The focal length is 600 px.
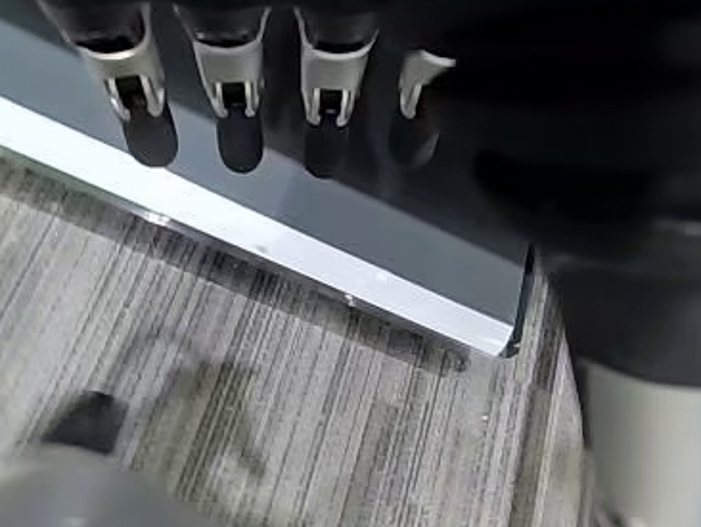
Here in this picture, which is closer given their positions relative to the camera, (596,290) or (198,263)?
(596,290)

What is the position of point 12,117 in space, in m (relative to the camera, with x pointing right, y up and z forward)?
(-0.276, 0.118, 0.481)

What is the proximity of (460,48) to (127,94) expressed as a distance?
0.120m

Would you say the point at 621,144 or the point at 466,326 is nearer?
the point at 621,144

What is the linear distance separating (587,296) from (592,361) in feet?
0.044

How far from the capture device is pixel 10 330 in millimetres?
563

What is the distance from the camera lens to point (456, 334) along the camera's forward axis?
56.9 cm

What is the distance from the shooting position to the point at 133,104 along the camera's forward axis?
0.518ft

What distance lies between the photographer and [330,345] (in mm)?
674

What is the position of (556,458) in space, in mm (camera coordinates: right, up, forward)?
(248, -237, 733)

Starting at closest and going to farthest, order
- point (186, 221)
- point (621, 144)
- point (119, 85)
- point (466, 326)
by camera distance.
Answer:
point (621, 144) < point (119, 85) < point (186, 221) < point (466, 326)

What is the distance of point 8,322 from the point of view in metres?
0.564

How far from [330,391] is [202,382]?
0.141m

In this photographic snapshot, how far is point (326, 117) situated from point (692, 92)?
0.422 ft

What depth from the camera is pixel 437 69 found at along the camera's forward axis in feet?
0.362

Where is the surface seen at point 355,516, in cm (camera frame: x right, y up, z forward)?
(0.4, -26.7, 62.8)

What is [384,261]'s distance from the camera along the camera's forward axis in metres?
0.559

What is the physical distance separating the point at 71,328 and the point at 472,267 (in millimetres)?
400

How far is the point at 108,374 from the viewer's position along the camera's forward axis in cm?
58.2

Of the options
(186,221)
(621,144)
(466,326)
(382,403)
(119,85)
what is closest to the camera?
(621,144)

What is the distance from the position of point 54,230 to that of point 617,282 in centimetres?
63.4

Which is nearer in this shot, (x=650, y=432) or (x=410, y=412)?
(x=650, y=432)

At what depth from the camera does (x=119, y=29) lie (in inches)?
4.78
